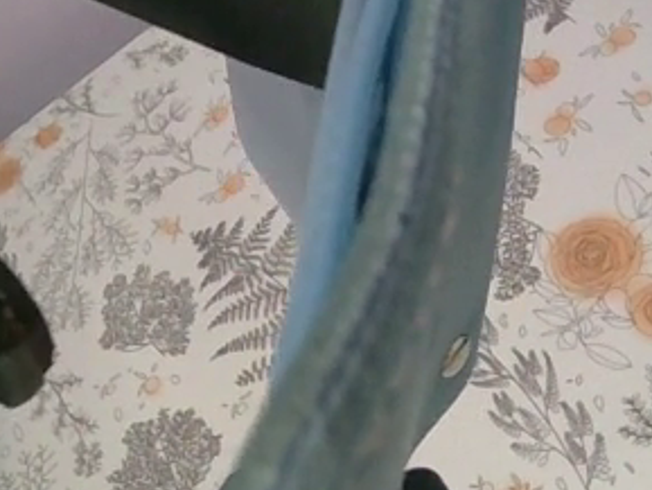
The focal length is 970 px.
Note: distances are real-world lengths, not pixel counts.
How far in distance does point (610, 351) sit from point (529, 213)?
0.266 ft

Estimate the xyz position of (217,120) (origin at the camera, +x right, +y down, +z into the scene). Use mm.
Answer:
(-65, -75, 580)

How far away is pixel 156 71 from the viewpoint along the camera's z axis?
2.081 ft

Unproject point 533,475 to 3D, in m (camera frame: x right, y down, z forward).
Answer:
(0.084, 0.093, 0.401)

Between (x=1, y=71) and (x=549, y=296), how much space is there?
0.43 metres

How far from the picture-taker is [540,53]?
508 millimetres

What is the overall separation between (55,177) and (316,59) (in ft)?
1.78

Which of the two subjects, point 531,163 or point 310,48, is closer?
point 310,48

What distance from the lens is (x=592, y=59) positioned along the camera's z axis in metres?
0.49

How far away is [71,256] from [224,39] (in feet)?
1.58

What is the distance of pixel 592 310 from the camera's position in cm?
42.5

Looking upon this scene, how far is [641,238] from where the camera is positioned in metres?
0.43

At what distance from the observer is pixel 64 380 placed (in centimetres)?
53.0

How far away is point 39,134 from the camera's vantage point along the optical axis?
65.1cm

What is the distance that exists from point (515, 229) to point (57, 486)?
0.862 ft

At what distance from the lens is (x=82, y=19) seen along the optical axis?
2.237 feet

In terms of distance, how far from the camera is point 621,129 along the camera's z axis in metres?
0.46

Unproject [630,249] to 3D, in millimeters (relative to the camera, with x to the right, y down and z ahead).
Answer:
(135, 2, 432)

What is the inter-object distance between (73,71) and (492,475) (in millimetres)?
451
